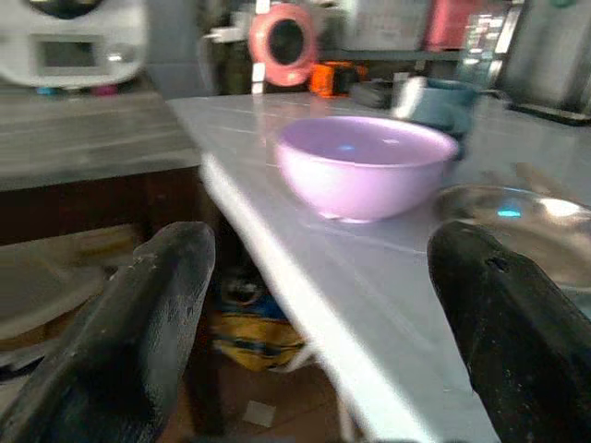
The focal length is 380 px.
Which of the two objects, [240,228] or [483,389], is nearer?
[483,389]

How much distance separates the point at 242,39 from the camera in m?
0.811

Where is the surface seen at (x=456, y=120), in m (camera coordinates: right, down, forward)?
(0.149, -0.095, 0.349)

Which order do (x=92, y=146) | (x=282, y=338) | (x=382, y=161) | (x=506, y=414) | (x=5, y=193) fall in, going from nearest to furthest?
1. (x=506, y=414)
2. (x=382, y=161)
3. (x=5, y=193)
4. (x=92, y=146)
5. (x=282, y=338)

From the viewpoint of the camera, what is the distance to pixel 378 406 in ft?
0.588

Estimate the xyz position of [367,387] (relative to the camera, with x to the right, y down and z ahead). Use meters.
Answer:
(0.035, 0.083, 0.186)

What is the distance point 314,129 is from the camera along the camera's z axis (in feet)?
1.165

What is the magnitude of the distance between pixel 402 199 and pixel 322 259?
0.072 meters

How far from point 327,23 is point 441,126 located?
57.0 centimetres

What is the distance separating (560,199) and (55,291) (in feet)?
3.092

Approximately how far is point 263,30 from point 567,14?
2.519ft

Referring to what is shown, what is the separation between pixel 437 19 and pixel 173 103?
0.656 metres

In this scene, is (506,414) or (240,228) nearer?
(506,414)

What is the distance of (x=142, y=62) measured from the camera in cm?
72.6

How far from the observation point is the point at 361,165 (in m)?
0.243

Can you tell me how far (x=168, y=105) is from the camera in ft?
2.137

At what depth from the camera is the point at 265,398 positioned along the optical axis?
3.113 ft

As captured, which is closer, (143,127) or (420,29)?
(143,127)

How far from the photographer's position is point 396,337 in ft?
0.639

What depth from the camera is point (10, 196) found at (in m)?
0.388

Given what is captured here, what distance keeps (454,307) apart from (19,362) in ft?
3.076

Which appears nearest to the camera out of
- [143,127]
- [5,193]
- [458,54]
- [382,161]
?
[382,161]

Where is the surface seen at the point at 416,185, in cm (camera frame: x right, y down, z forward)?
(8.2, -2.6, 26.0)
